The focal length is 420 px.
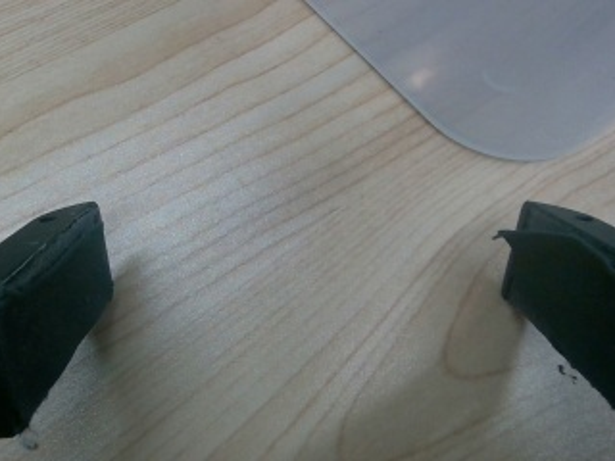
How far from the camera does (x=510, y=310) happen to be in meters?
0.100

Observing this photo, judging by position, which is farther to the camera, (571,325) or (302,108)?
(302,108)

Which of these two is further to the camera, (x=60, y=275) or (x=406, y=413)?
(x=406, y=413)

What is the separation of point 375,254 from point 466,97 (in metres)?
0.056

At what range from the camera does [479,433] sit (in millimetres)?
89

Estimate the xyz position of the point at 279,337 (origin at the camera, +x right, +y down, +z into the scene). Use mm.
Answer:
(-6, 24, 93)

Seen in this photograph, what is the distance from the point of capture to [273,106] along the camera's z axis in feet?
0.380

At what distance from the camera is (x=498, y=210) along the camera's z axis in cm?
11.0

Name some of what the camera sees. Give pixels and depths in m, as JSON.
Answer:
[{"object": "box", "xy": [504, 66], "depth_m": 0.127}]

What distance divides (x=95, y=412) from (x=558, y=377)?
100 mm

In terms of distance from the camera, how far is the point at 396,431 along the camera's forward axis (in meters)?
0.088

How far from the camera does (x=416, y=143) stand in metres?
0.115

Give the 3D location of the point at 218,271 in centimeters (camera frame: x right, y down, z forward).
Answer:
(-2.1, 1.0, 9.7)

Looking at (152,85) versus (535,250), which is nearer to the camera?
(535,250)

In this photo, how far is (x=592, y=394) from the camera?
0.094 meters

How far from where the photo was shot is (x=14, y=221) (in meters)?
0.097

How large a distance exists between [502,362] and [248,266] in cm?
6.1

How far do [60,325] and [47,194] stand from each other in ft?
0.161
